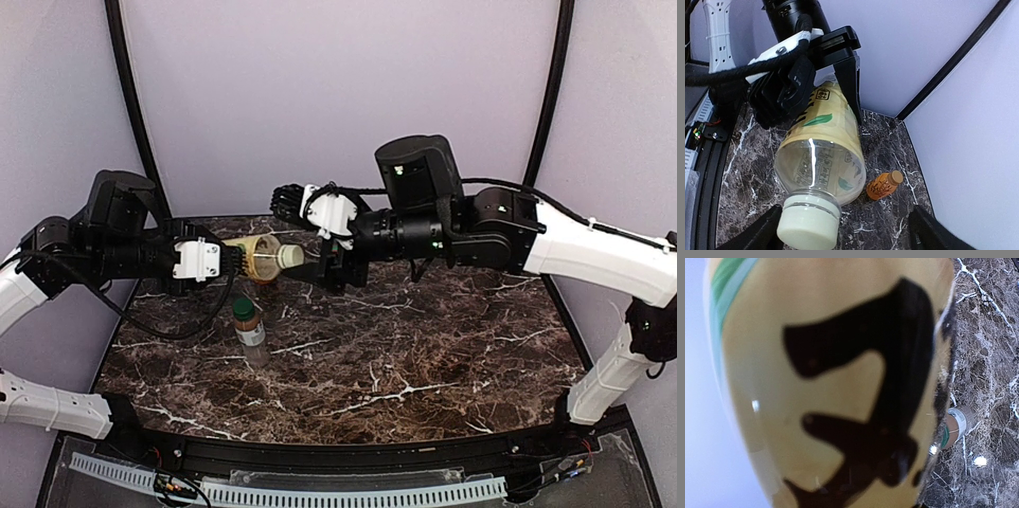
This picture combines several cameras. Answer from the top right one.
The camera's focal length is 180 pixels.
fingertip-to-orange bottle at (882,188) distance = 398 mm
